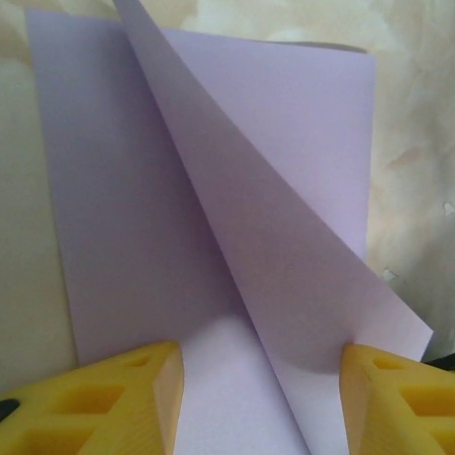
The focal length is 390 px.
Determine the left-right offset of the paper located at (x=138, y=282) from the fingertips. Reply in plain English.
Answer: The left/right displacement of the paper located at (x=138, y=282) relative to the tool tip is 1.1in left.
